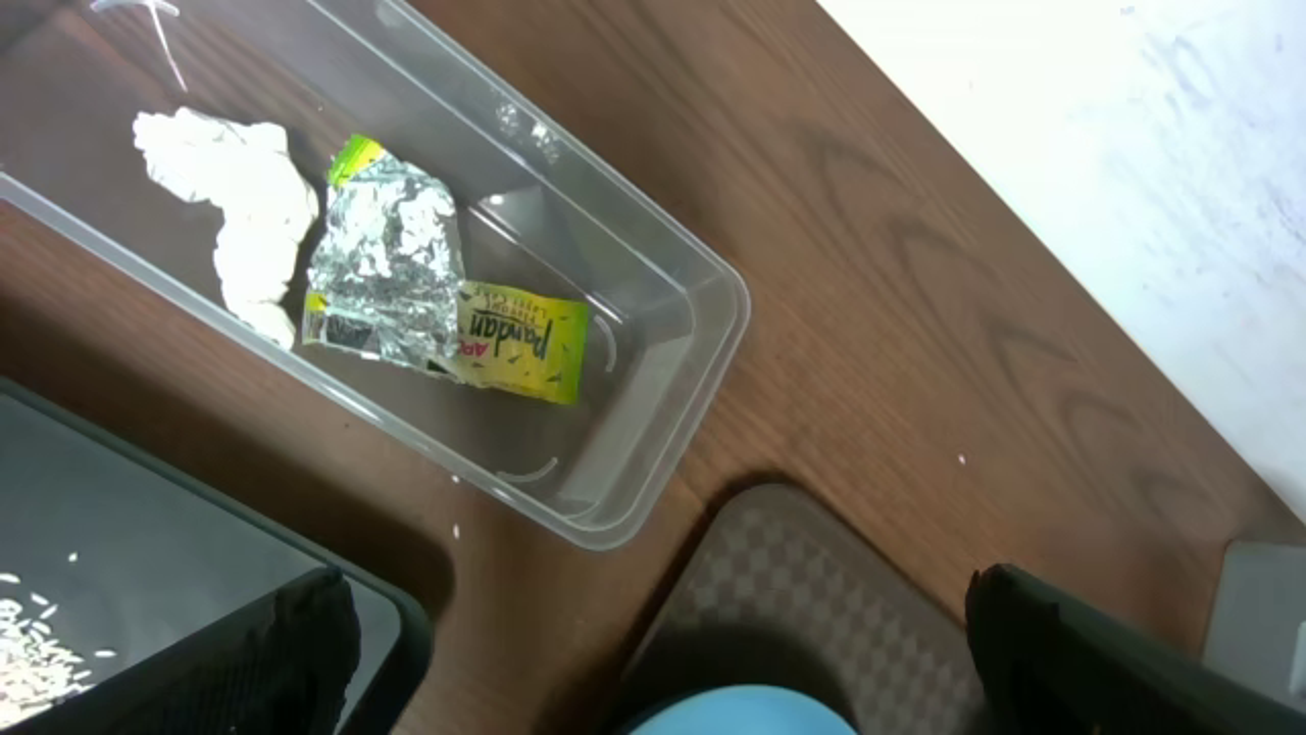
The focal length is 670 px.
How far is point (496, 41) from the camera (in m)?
0.37
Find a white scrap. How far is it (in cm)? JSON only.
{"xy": [215, 160], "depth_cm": 26.4}
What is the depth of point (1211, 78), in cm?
38.6
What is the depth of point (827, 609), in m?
0.39
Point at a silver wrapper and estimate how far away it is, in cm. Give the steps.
Location: (388, 258)
Edges: (379, 359), (395, 159)
Size in the image = √((395 − 379)² + (359 − 159)²) = 201 px
True size ≈ 8.8 cm
Depth = focal length × true size ÷ size in the image = 670 × 8.8 ÷ 201 = 29.3 cm
